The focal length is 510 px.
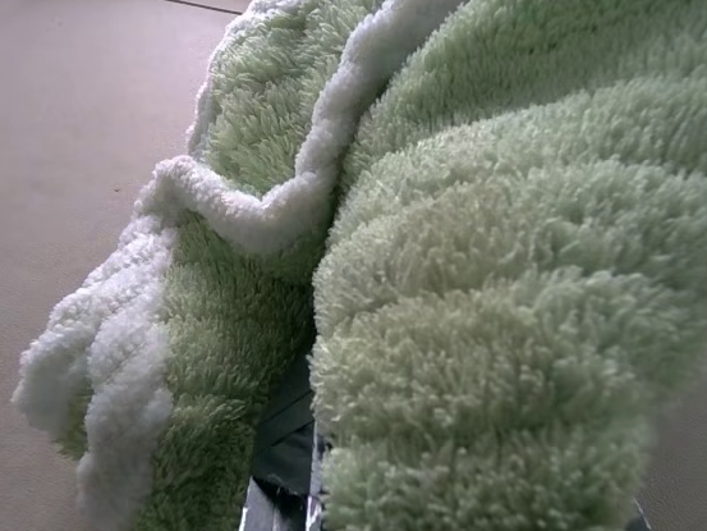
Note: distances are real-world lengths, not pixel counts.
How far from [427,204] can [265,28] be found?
62 millimetres

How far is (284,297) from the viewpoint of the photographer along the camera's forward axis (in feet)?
0.28

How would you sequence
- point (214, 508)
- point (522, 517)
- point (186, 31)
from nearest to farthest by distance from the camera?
point (522, 517), point (214, 508), point (186, 31)

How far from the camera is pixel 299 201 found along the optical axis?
0.08m

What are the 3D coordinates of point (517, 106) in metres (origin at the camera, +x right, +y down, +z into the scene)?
(0.021, -0.020, 0.065)

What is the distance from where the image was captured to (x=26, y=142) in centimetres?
21.9

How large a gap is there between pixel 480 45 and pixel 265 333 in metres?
0.05

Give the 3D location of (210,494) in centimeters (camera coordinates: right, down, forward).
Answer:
(-2.1, 3.3, 7.3)

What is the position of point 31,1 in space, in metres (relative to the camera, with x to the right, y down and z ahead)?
(-0.184, -0.150, 0.283)

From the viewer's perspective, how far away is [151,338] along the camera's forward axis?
0.264ft

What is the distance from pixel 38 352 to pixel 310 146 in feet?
0.20

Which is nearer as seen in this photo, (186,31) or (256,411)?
(256,411)

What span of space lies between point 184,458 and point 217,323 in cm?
2.1

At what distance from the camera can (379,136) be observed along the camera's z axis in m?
0.07

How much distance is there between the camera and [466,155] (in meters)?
0.06

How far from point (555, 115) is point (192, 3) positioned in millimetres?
280

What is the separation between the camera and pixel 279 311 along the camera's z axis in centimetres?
8.3

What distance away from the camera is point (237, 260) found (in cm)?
8.5

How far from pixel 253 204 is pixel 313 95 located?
2.5cm

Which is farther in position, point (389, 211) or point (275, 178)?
point (275, 178)

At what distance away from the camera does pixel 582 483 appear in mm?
51

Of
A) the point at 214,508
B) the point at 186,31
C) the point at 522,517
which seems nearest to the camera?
the point at 522,517

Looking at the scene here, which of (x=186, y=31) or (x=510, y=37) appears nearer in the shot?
(x=510, y=37)
